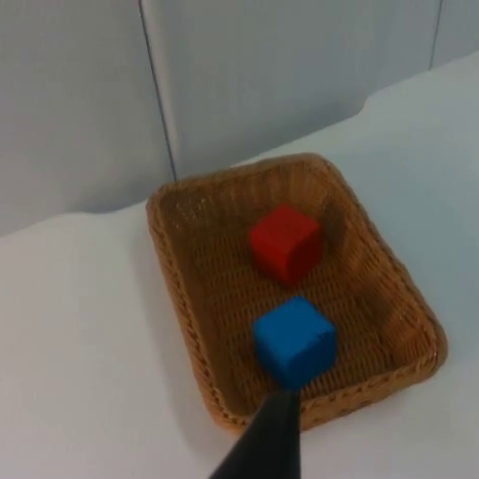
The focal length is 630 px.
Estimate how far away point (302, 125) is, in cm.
81.8
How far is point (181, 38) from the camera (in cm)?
64.2
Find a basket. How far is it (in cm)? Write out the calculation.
Location: (390, 336)
Edges: (181, 324), (394, 257)
Size in the image = sqrt((394 - 181)**2 + (324 - 257)**2) = 223 px
Actual size ~ 19.4 cm
Depth = focal length * actual size / size in the image = 630 * 19.4 / 223 = 54.8 cm
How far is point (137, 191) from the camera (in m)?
0.727
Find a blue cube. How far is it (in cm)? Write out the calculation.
Location: (294, 336)
Edges: (262, 365), (327, 320)
Size in the image = sqrt((327 - 262)**2 + (365 - 320)**2) = 79 px
Actual size ~ 6.9 cm
Depth = focal length * actual size / size in the image = 630 * 6.9 / 79 = 55.0 cm
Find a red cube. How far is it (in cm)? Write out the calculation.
Location: (285, 241)
Edges: (261, 269), (312, 218)
Size in the image = sqrt((312 - 261)**2 + (269 - 218)**2) = 72 px
Actual size ~ 7.0 cm
Depth = focal length * actual size / size in the image = 630 * 7.0 / 72 = 61.2 cm
